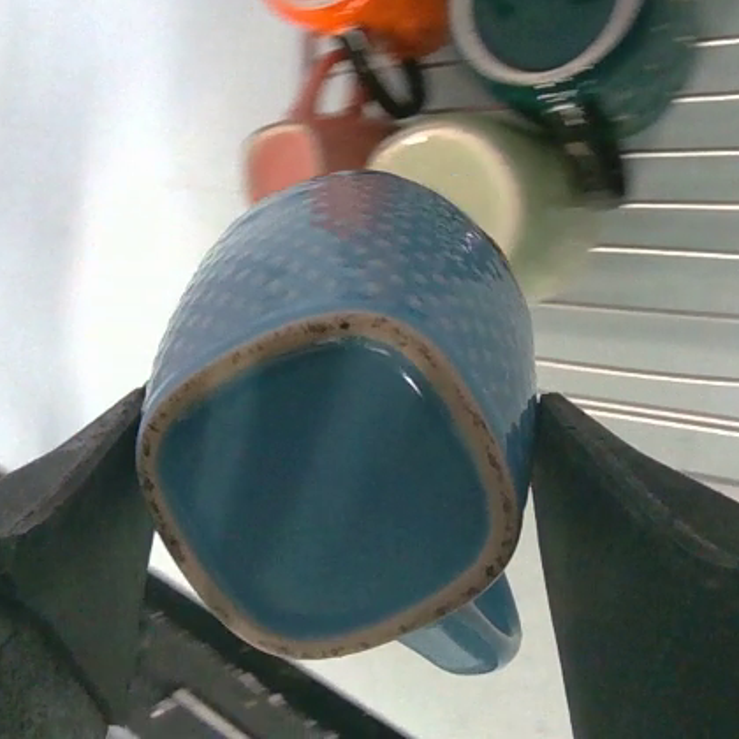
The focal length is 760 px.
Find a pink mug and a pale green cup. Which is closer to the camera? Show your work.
Pink mug: pixel (312, 145), depth ≈ 33.2 cm
Pale green cup: pixel (474, 157), depth ≈ 29.3 cm
Comparison: 29.3 < 33.2
Closer to the camera: pale green cup
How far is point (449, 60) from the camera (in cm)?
42.2
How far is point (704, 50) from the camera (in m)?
0.36
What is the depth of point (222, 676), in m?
0.58
